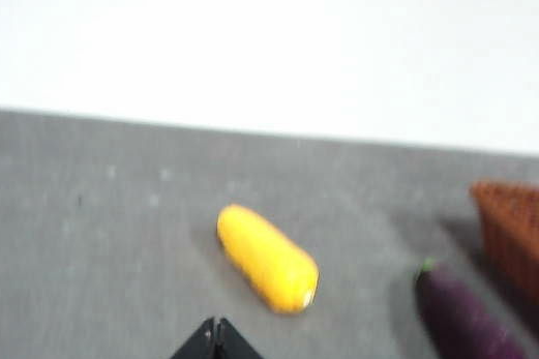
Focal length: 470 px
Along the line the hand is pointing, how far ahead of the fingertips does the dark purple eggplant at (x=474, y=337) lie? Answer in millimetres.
~168 mm
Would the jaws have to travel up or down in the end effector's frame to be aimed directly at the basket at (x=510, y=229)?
down
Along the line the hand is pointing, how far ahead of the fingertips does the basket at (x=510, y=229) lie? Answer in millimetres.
~301 mm
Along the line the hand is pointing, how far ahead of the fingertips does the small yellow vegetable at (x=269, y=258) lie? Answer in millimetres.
~231 mm
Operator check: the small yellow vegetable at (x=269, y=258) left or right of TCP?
right
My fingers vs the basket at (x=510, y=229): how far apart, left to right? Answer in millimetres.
right 274 mm
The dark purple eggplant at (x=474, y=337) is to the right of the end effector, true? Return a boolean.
true
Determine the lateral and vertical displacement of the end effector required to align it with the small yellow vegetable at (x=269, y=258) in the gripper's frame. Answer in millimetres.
right 43 mm; down 73 mm
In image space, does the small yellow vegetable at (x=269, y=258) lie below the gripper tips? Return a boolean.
false
